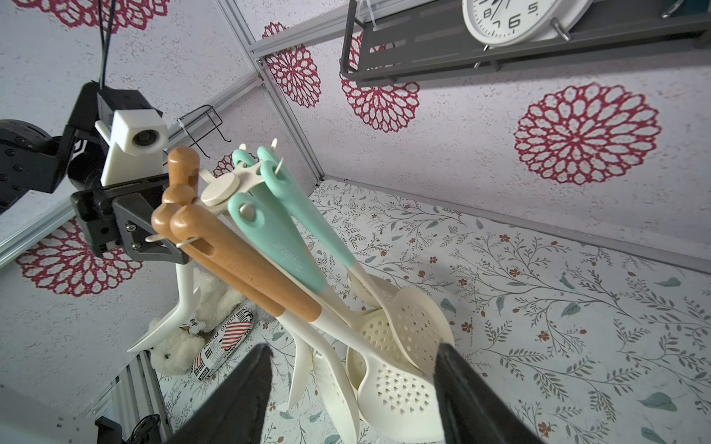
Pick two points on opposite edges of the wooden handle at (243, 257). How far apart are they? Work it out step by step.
Physical size ≈ 12.7 cm
Edge pixels: (176, 212), (321, 310)
Size in the image = √((321 - 176)² + (310 - 212)²) = 175 px
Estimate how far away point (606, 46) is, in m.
0.239
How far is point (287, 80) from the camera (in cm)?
73.3
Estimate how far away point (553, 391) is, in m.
0.342
